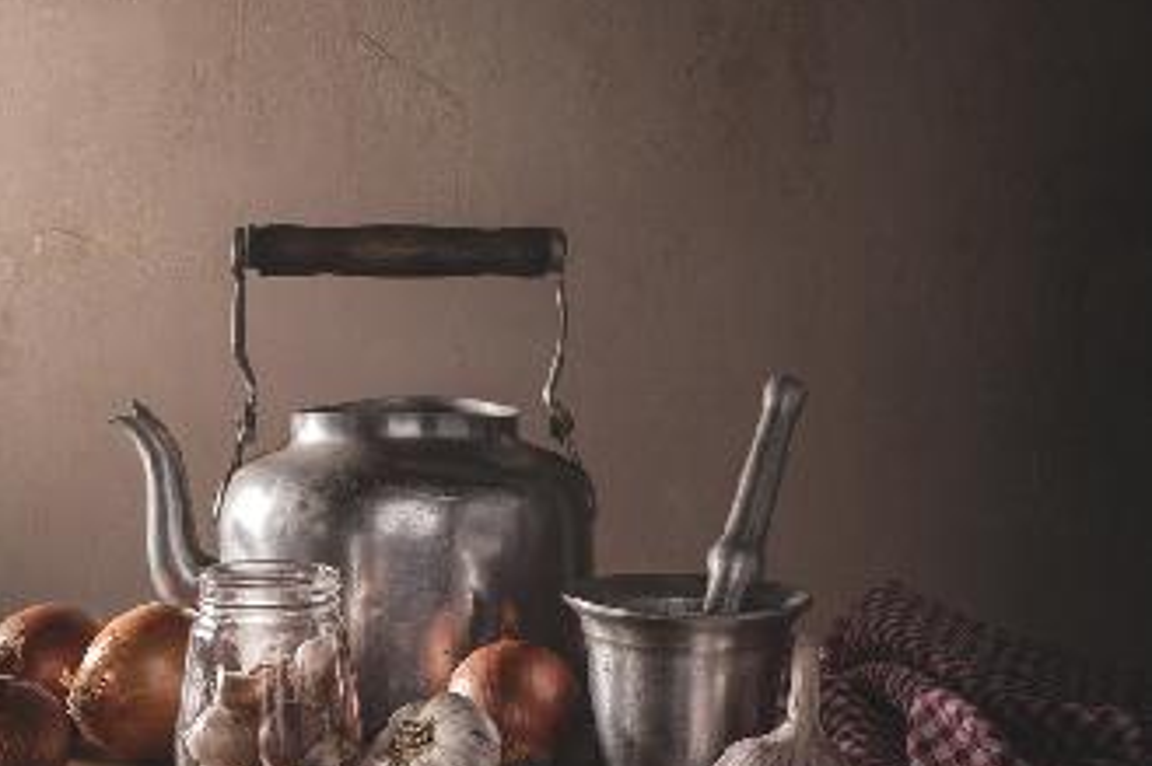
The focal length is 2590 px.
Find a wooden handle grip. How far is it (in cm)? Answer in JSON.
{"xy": [400, 250], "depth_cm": 129.5}
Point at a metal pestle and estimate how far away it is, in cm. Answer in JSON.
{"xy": [754, 498], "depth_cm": 114.3}
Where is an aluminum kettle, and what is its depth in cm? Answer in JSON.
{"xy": [393, 480], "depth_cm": 118.8}
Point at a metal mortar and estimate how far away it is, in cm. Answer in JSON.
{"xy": [681, 676], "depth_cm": 111.3}
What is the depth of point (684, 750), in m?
1.122
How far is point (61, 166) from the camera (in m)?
1.586
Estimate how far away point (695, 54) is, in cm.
158.1
